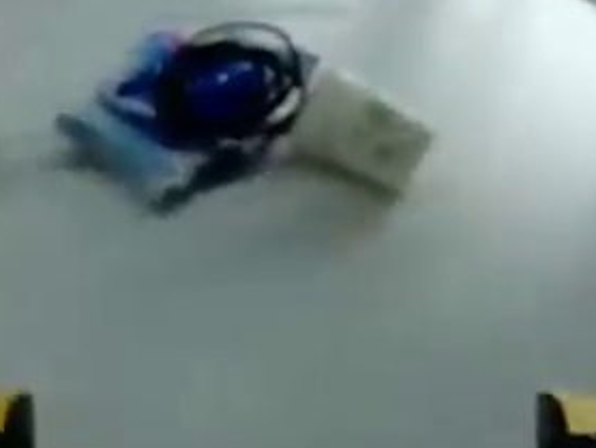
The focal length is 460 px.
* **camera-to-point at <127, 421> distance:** 17.4 cm
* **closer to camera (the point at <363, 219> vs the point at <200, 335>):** the point at <200, 335>
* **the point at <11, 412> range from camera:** 8.2 cm
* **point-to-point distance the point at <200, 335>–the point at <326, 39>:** 39.3 cm
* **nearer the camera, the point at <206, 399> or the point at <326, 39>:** the point at <206, 399>
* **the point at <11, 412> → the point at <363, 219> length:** 23.8 cm
